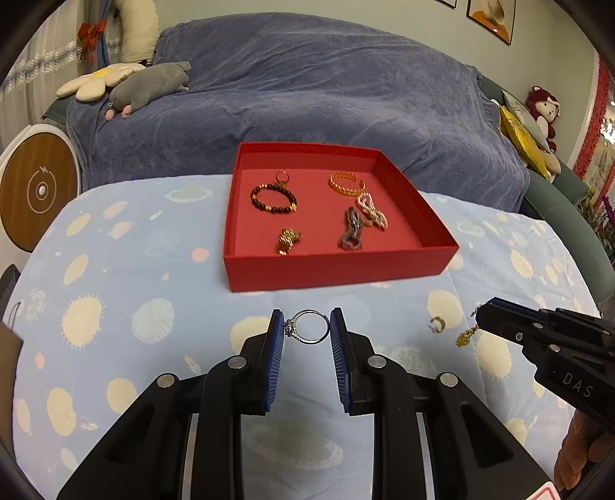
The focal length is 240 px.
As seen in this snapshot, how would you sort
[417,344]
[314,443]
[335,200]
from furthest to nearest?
[335,200], [417,344], [314,443]

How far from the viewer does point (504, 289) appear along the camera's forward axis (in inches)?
10.10

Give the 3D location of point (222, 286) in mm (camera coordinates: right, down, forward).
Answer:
(-83, 27, 217)

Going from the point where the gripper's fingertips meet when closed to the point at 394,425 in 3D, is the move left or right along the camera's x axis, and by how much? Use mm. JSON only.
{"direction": "right", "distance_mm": 24}

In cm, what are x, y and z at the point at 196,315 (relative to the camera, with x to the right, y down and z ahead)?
(-10.1, 5.1, 19.3)

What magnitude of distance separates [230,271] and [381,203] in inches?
10.00

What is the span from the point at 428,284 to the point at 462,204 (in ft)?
0.86

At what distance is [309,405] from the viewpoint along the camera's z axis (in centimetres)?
15.6

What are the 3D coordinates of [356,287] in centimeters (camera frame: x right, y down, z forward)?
(4.8, 2.8, 23.6)

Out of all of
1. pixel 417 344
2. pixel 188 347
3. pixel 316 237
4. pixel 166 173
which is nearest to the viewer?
pixel 188 347

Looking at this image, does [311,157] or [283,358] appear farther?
[311,157]

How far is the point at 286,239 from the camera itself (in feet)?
0.79

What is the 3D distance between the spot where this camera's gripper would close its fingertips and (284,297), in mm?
91

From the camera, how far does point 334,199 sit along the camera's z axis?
33.7 cm

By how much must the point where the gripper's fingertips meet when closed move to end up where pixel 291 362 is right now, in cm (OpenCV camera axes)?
(-1.4, 4.8, 4.8)

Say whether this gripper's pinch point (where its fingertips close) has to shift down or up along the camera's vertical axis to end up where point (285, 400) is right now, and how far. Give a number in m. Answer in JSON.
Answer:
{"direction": "down", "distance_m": 0.072}

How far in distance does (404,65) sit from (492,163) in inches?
27.36

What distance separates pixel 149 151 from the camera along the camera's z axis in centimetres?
66.7

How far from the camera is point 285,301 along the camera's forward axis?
0.709ft

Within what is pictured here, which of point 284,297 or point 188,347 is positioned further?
point 284,297

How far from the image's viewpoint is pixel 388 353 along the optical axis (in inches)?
7.53

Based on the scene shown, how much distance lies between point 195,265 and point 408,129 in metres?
0.85

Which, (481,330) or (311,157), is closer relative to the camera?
(481,330)

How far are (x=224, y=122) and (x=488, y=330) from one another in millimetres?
845

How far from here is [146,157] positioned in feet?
2.23

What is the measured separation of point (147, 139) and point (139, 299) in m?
0.78

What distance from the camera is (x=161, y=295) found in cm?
19.9
